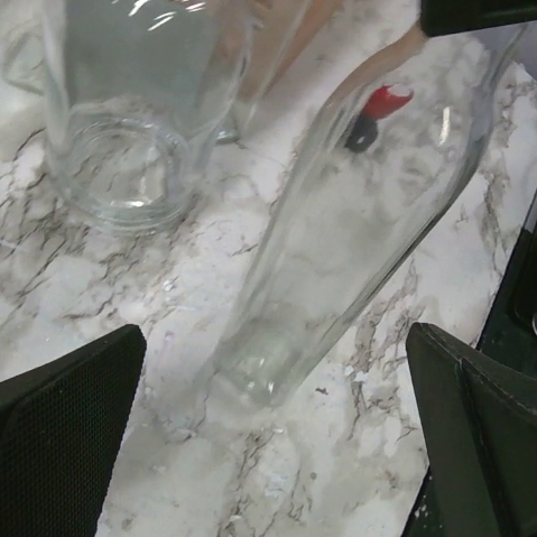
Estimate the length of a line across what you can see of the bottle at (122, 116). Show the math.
True span ~ 9.3 cm
Edges: (45, 116), (224, 116)
Span in pixels = 224 - 45 = 179 px
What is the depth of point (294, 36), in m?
0.36
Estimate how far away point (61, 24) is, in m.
0.20
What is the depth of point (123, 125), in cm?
23.4
